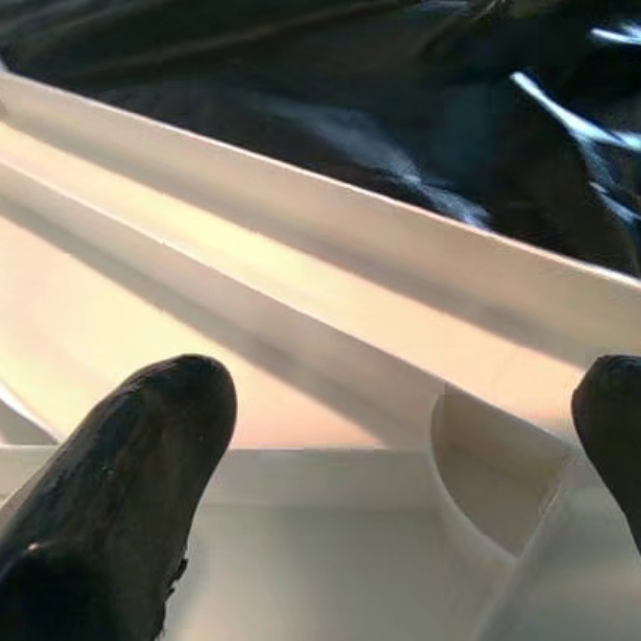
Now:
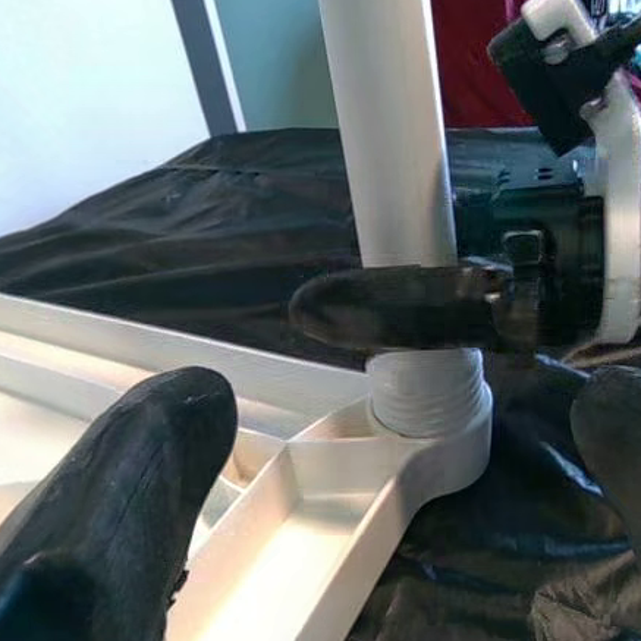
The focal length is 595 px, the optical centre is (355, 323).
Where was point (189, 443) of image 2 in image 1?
on the gripper
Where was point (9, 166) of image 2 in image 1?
out of view
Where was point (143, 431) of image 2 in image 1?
on the gripper
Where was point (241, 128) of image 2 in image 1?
out of view
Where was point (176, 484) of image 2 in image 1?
on the gripper
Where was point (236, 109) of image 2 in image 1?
out of view
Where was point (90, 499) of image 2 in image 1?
on the gripper
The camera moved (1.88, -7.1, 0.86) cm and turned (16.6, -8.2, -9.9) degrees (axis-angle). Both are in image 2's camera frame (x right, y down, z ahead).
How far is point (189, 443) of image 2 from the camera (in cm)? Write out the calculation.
Same point in image 1: it moves with the camera, so can't triangulate
Estimated depth ≈ 8.2 cm
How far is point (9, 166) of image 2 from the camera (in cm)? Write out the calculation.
Same point in image 1: out of view, so can't triangulate
Estimated depth ≈ 66.5 cm
